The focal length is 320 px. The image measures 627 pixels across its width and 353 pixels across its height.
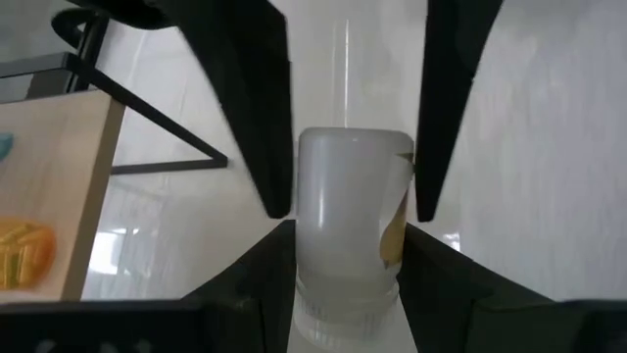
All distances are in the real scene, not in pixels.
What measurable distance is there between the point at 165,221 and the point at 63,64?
0.644 feet

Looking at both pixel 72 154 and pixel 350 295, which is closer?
pixel 350 295

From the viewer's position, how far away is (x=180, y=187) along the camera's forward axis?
34.7cm

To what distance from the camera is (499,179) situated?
265 millimetres

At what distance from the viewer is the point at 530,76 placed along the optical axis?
284 millimetres

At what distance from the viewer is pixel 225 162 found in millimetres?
340

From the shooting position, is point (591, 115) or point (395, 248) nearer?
point (395, 248)

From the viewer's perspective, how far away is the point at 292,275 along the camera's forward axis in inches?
3.52

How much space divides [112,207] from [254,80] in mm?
366

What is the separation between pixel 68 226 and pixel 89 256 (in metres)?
0.02

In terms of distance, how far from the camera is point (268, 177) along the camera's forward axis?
3.24 inches

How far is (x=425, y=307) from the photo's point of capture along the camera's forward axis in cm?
7.8

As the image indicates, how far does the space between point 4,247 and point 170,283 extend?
0.17m

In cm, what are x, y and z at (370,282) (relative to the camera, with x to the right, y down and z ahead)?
(1.4, 2.7, 8.2)

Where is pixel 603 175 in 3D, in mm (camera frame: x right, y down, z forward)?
(225, -3, 245)

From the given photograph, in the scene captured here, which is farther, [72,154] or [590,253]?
[590,253]

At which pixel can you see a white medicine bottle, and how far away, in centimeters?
(354, 212), 7.8 centimeters

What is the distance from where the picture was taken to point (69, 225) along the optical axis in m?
0.18
